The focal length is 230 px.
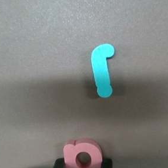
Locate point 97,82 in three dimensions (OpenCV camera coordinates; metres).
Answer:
(0.009, -0.001, 0.144)

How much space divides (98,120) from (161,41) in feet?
0.221

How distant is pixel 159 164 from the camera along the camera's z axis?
157mm

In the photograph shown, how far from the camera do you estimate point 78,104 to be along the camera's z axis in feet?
0.504

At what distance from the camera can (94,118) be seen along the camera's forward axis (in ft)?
0.507

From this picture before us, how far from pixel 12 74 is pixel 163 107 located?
10.4 centimetres

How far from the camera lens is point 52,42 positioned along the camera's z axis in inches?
5.87

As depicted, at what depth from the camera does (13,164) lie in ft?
0.525

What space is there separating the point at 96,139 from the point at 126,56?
0.060 m

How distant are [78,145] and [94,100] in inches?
1.26

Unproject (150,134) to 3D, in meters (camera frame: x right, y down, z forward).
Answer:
(0.046, 0.035, 0.155)

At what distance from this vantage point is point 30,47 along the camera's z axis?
0.150 metres

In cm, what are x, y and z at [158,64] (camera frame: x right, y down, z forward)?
(4.9, -1.3, 14.9)

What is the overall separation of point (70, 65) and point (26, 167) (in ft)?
0.254

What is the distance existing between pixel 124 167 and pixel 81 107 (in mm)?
53

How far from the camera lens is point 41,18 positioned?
147 mm

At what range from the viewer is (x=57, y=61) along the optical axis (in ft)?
0.494

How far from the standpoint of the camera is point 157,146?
6.13 inches
